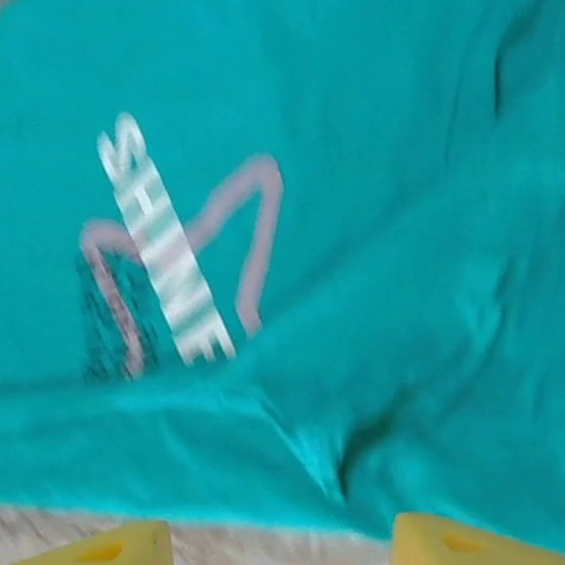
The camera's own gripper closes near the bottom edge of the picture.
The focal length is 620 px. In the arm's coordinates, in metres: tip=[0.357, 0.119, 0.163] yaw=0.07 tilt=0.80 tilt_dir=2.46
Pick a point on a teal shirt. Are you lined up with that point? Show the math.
Teal shirt: at (434, 263)
Spot straight below the gripper: (531, 438)
Gap right in the picture ~ -0.031 m
Gap up in the picture ~ 0.061 m
Picture right, in the arm's axes = (cos(yaw), sin(yaw)) = (cos(0.07), sin(0.07)) = (0.998, 0.070)
Picture up, in the arm's axes = (-sin(yaw), cos(yaw)) = (-0.070, 0.998)
Move = gap right * picture right + gap up * picture up = -0.031 * (0.998, 0.070) + 0.061 * (-0.070, 0.998) = (-0.035, 0.059) m
Target = tip + move = (0.357, 0.119) + (-0.035, 0.059) = (0.322, 0.178) m
Distance to move = sqrt((-0.035)**2 + 0.059**2) = 0.069 m
Lined up (within 0.02 m)? 0.069 >= 0.02, so no
